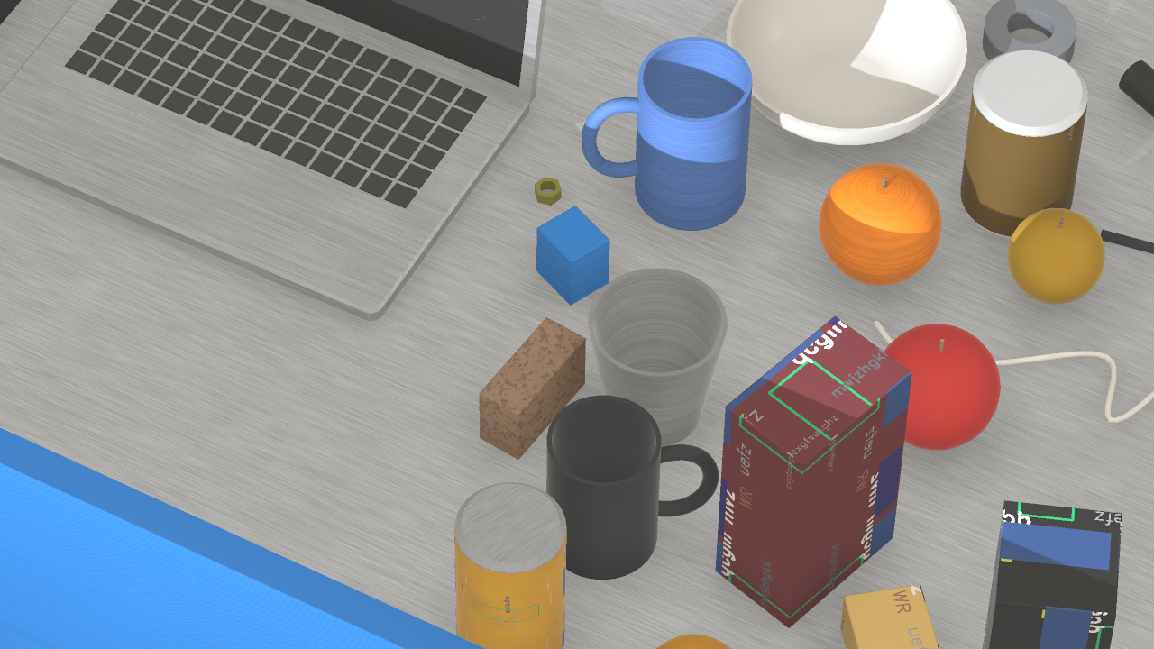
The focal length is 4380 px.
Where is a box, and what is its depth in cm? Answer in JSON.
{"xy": [532, 388], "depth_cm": 273.3}
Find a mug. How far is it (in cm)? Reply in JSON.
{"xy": [615, 483], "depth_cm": 262.6}
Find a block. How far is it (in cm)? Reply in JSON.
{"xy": [572, 255], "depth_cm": 280.3}
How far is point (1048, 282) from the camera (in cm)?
280.5
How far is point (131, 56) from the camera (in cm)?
295.0
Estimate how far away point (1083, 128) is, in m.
2.83
